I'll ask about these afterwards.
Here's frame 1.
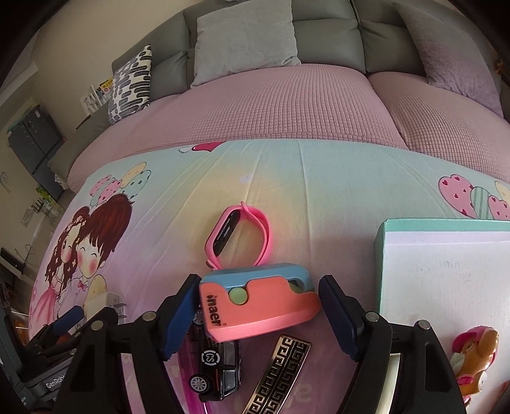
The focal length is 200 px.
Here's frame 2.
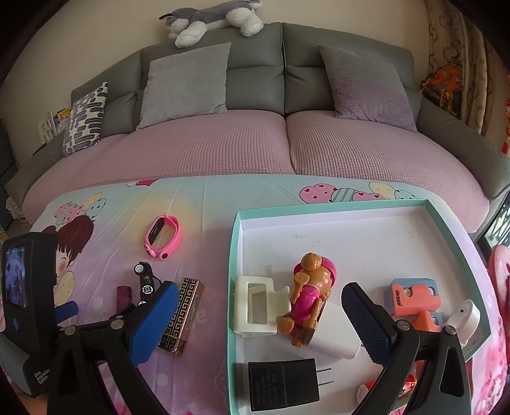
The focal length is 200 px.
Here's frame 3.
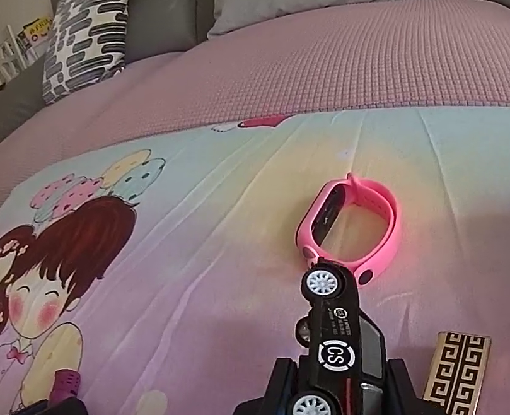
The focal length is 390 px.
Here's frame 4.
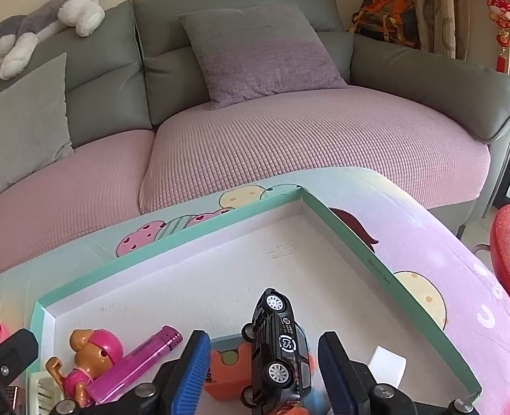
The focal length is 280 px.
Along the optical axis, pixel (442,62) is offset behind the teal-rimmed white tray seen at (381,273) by 44.8 cm.
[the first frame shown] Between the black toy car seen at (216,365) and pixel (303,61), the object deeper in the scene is pixel (303,61).
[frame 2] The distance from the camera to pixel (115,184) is 36.8 cm.
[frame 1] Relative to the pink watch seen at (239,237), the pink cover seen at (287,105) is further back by 13.0 cm.
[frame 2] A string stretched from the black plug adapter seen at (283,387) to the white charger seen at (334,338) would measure 5.5 cm.
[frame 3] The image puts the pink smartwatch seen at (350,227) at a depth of 20.4 cm.
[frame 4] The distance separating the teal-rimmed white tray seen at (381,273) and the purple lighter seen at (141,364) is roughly 18.0 cm.
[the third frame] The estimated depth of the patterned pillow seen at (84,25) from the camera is 95.7 cm.
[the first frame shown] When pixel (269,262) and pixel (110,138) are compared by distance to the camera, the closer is pixel (269,262).
